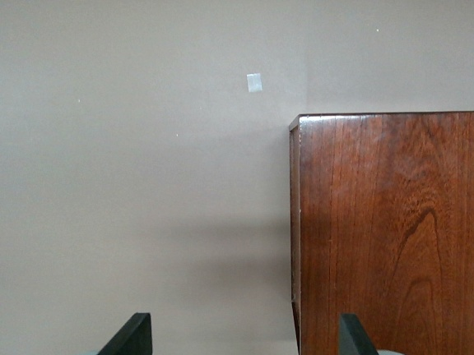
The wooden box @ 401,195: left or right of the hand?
Right, no doubt.
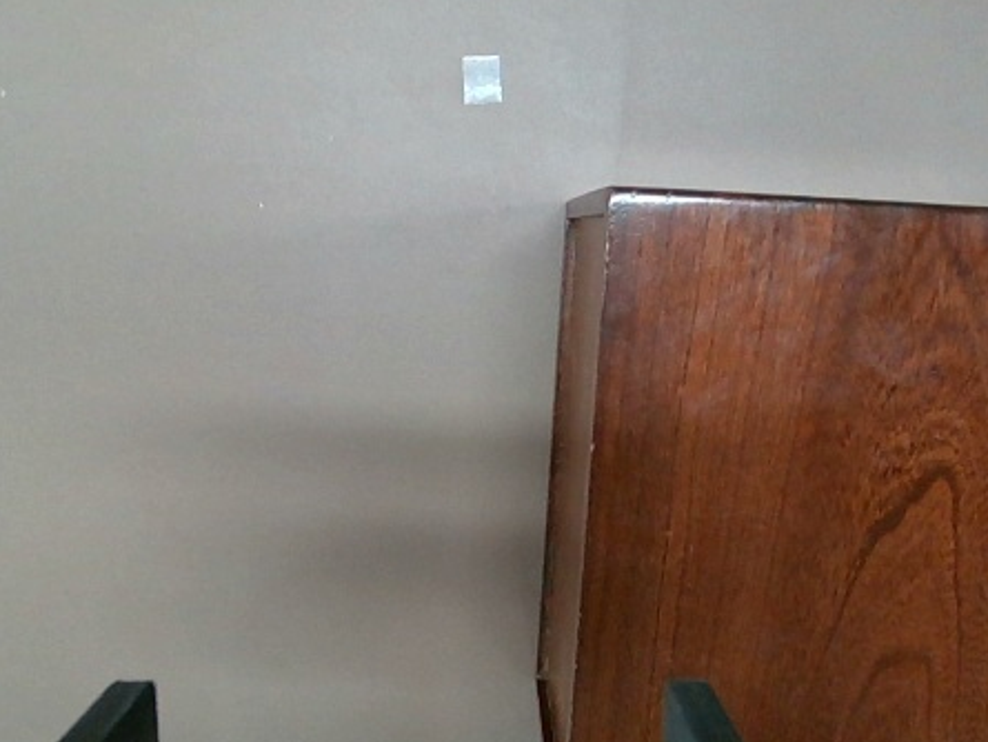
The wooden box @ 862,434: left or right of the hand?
Right, no doubt.
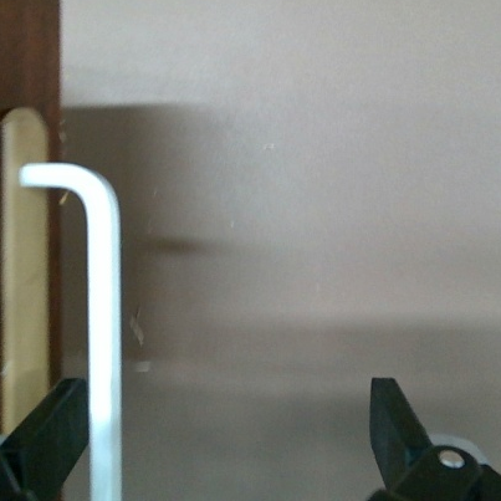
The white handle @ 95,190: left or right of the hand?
Left, no doubt.
